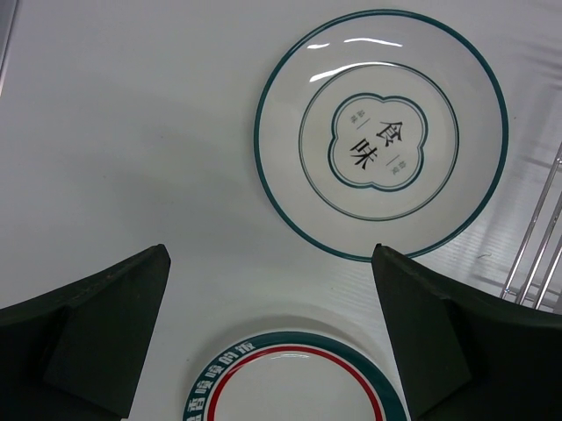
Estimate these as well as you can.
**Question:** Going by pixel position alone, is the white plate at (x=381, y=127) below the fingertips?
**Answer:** no

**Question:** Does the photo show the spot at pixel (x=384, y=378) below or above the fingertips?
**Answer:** below

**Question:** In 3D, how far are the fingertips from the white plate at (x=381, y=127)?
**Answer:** 7.4 inches

